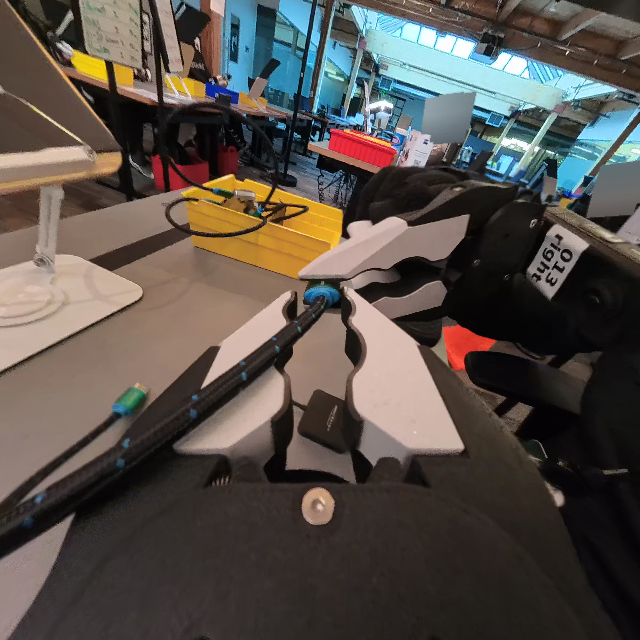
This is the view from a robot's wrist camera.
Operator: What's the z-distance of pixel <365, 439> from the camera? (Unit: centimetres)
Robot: About 6.9 cm
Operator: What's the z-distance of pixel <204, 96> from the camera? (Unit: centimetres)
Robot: About 255.4 cm
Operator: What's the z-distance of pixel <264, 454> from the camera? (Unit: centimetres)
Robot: About 7.1 cm
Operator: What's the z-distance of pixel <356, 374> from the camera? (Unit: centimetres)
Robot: About 8.3 cm
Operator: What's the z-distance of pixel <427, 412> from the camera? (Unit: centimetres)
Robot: About 7.1 cm
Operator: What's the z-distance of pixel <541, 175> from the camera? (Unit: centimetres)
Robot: About 350.9 cm
